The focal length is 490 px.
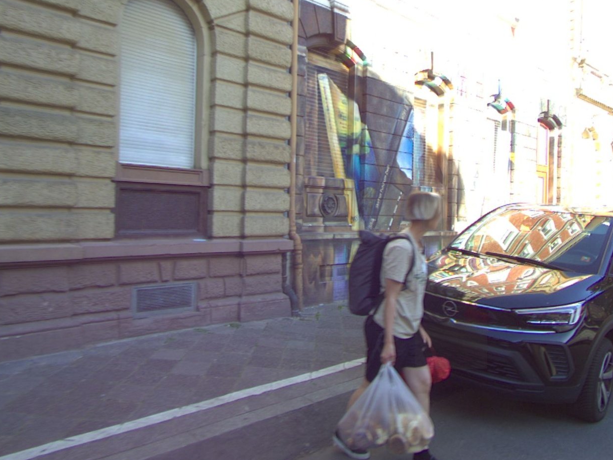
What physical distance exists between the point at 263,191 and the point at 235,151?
615 mm

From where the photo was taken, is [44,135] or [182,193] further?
[182,193]

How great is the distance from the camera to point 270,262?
6.38m

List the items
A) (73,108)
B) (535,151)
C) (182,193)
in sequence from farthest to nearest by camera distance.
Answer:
(535,151) → (182,193) → (73,108)

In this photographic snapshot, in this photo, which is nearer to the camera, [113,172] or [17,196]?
[17,196]

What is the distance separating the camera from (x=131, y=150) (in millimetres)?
5485

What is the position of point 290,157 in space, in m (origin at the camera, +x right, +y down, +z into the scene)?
(-0.23, -0.96, 6.71)

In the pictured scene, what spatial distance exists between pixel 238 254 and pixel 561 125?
35.9 feet

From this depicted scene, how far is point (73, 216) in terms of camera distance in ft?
15.5

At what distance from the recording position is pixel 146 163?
543cm

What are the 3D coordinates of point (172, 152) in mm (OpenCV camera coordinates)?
(-1612, -901, 5839)

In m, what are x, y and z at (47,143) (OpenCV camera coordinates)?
(-2.44, -0.79, 4.53)

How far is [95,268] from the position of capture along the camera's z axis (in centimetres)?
494

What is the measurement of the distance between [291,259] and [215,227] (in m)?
1.34

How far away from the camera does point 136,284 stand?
5.25m

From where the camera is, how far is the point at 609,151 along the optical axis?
599 inches

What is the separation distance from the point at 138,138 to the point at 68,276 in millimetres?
1678

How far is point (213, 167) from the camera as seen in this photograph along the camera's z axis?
5.84m

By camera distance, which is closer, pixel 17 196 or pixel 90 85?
pixel 17 196

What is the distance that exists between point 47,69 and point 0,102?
51cm

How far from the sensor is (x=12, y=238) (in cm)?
436

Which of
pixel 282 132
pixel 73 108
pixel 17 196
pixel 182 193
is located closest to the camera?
pixel 17 196

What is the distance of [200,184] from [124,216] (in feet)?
3.24
